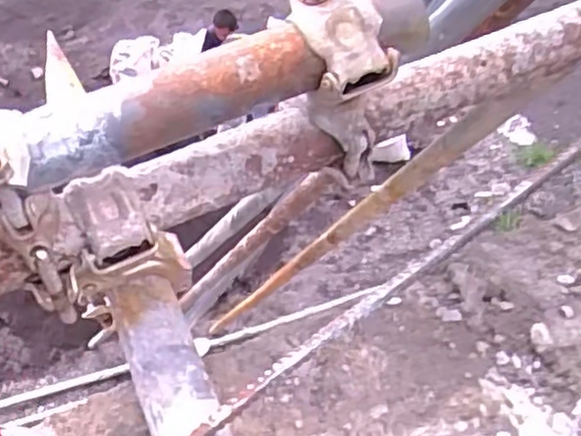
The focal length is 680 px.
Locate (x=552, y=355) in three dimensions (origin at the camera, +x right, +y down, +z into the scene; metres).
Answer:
(0.178, 0.094, 0.483)

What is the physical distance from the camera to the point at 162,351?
443mm

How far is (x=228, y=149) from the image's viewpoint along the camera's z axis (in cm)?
46.1

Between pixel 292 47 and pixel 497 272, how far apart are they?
0.242 meters

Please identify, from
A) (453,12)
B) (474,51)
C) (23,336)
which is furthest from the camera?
(23,336)

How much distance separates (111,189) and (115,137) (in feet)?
0.160

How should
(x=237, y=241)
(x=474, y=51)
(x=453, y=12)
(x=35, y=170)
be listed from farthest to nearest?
(x=237, y=241)
(x=453, y=12)
(x=474, y=51)
(x=35, y=170)

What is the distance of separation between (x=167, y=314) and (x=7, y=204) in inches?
5.49

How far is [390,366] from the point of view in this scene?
0.488 metres

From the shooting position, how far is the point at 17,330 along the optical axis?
101.7 centimetres

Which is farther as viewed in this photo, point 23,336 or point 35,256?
point 23,336

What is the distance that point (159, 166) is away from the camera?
45.0cm

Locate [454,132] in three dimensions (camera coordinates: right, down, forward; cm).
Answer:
(27.1, -14.2, 116.1)

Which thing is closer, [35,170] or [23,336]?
[35,170]

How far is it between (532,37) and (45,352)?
825 mm

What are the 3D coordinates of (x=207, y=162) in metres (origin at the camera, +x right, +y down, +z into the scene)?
(-0.056, -0.037, 0.457)

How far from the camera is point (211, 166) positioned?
1.498 ft

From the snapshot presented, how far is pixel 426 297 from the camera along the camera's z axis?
536 millimetres

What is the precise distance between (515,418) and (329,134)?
227 millimetres

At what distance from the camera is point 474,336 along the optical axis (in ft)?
1.666

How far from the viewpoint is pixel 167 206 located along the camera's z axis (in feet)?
1.463

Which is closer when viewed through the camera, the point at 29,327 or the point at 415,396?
the point at 415,396

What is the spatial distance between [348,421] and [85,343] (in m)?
0.695
